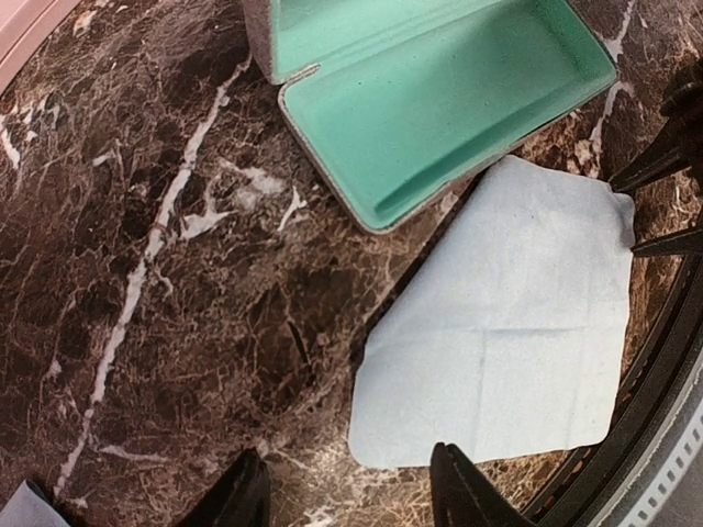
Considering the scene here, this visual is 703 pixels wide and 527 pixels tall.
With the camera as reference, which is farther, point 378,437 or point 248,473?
point 378,437

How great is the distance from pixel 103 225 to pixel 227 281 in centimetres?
5.9

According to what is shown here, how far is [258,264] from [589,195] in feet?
0.503

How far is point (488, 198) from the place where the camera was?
0.146 m

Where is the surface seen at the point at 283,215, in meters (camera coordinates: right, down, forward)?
(-0.022, -0.018, 0.140)

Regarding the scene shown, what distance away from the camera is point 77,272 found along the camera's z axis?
0.132m

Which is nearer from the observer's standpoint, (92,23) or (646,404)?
(92,23)

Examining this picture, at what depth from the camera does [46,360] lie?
0.130 meters

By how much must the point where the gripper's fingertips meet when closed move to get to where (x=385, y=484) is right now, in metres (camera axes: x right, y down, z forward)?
(0.016, 0.040, 0.050)

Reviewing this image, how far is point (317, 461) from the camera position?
140 mm

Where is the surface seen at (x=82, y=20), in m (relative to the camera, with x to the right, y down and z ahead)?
(-0.131, -0.124, 0.131)

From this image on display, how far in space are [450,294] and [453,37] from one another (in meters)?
0.115

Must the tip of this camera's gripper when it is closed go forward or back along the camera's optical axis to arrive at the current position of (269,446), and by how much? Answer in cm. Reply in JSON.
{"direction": "forward", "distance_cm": 4.6}

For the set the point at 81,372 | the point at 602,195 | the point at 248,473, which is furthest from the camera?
the point at 602,195

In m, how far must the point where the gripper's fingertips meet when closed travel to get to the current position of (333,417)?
0.049

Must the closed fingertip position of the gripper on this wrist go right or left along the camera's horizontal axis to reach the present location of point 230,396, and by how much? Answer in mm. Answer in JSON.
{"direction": "left", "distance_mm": 46}

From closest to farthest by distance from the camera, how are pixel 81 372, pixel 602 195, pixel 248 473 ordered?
pixel 248 473, pixel 81 372, pixel 602 195

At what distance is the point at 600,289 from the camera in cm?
15.2

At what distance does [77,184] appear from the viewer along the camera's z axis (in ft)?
0.433

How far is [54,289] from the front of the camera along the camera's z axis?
0.131 meters

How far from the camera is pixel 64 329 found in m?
0.131

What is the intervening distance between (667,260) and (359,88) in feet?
0.622

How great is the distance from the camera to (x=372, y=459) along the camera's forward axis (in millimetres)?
142

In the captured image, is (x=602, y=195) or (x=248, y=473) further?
(x=602, y=195)

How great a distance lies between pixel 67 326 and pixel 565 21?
0.916ft

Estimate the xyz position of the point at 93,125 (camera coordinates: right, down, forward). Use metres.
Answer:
(-0.109, -0.061, 0.132)

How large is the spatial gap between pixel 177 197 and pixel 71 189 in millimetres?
53
